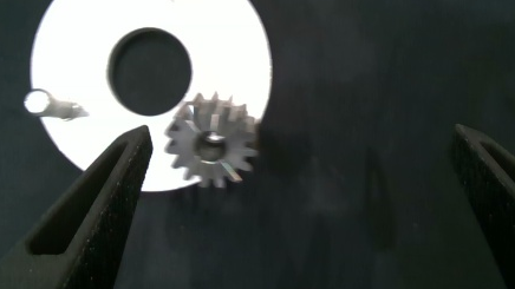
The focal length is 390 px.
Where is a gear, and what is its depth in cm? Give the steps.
Pixel: (210, 131)
Edge pixels: (212, 99), (212, 183)
Apparent span = 183 - 99 = 84 px
Physical span ~ 3.8 cm
Distance from the camera = focal length * physical span / apparent span = 390 * 3.8 / 84 = 17.6 cm
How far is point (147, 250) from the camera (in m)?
0.230
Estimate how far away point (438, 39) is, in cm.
21.7
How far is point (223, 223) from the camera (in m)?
0.228
